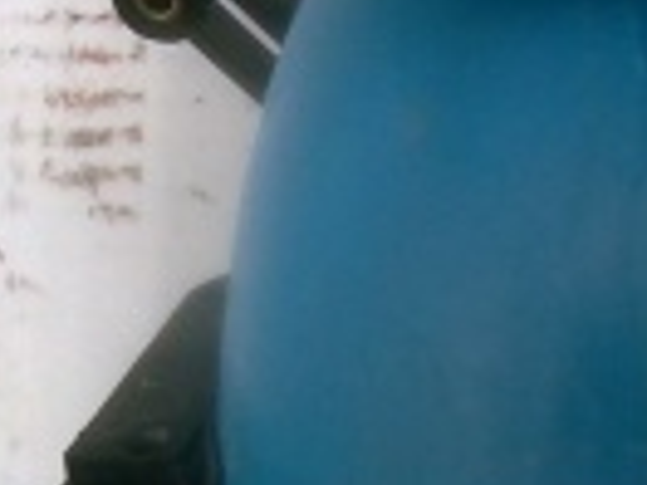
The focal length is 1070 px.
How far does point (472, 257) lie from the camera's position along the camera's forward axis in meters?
0.065

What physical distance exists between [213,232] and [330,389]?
0.252 metres

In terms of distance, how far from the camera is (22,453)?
0.341 meters

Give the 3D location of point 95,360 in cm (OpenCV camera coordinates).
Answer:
(-6.6, 3.5, 33.2)

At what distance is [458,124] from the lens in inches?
2.64

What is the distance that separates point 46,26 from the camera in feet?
1.052

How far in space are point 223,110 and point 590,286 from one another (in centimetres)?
25.8

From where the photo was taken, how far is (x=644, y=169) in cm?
6.3

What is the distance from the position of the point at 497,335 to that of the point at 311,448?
15mm

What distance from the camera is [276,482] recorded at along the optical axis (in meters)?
0.073

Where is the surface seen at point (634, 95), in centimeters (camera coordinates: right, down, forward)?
(1.9, -0.9, 6.4)

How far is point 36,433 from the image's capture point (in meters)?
0.339

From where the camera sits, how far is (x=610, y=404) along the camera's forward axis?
0.202 ft

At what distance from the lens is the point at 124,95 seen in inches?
12.54

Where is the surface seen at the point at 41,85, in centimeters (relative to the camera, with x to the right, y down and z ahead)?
(-7.9, -4.5, 32.3)
